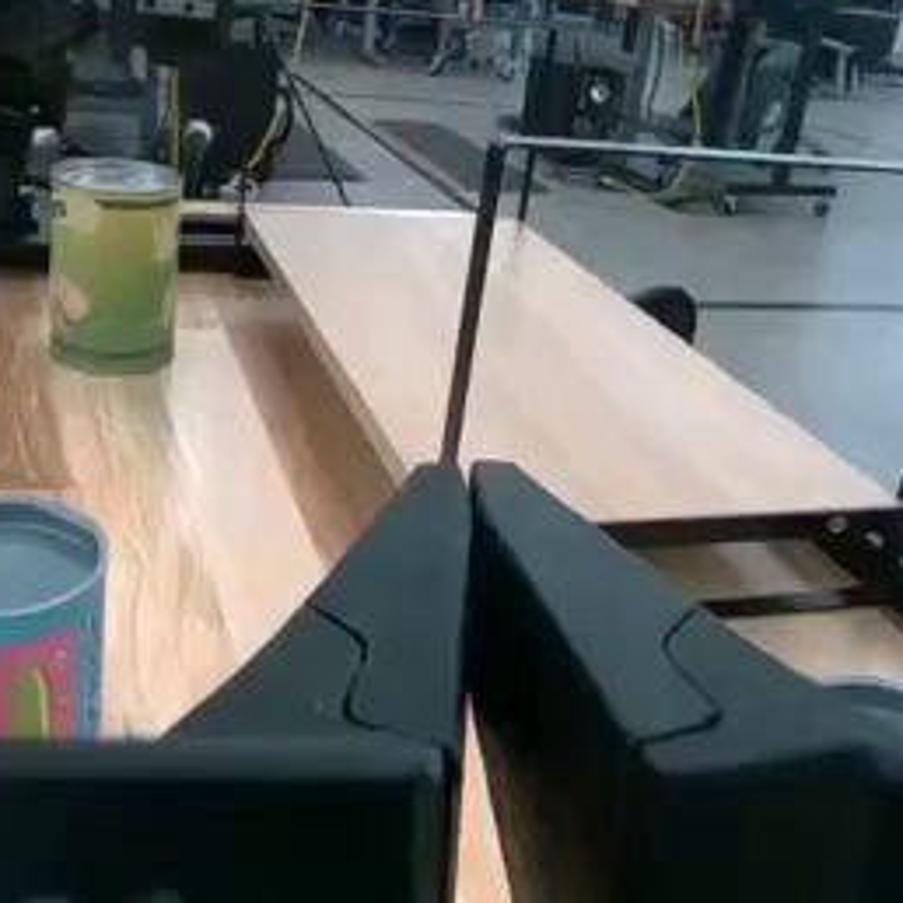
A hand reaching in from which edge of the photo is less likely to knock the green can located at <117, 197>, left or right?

Right

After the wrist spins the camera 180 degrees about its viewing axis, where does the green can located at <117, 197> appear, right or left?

Right

